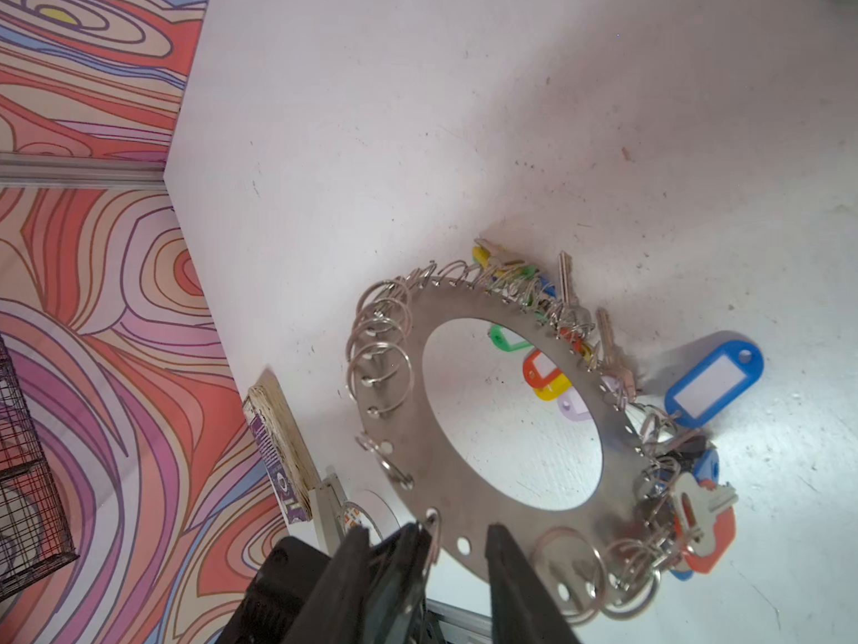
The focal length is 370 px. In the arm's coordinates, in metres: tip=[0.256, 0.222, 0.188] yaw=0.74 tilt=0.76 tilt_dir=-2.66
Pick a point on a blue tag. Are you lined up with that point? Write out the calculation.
Blue tag: pixel (725, 374)
Going straight down, the gripper lands at: (634, 357)
Gap right in the picture ≈ 0.044 m
Gap up in the picture ≈ 0.003 m
Picture right, in the arm's axes = (cos(yaw), sin(yaw)) = (cos(0.74), sin(0.74)) = (0.738, 0.674)
Picture up, in the arm's axes = (-sin(yaw), cos(yaw)) = (-0.674, 0.738)
Move = gap right × picture right + gap up × picture up = 0.044 × (0.738, 0.674) + 0.003 × (-0.674, 0.738) = (0.030, 0.032) m
Target = tip + move = (0.256, 0.222) + (0.030, 0.032) = (0.286, 0.254) m
Distance to move = √(0.030² + 0.032²) = 0.044 m
Lined up (within 0.02 m)? 0.044 ≥ 0.02, so no
